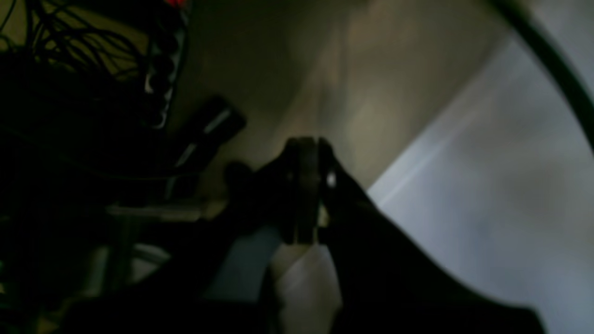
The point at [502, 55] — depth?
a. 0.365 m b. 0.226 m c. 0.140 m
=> c
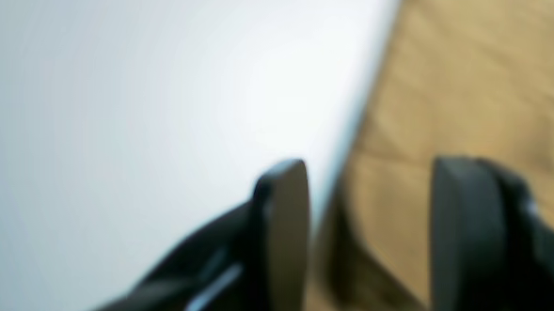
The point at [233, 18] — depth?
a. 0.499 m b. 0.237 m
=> b
